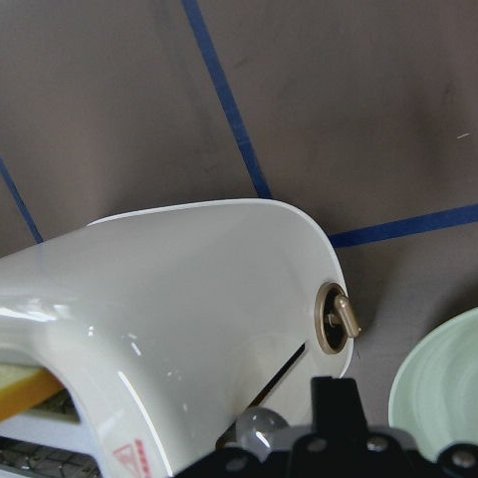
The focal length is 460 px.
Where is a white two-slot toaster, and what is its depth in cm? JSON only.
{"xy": [164, 313], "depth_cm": 17.4}
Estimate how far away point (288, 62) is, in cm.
26.4
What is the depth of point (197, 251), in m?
0.212
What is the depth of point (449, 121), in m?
0.241
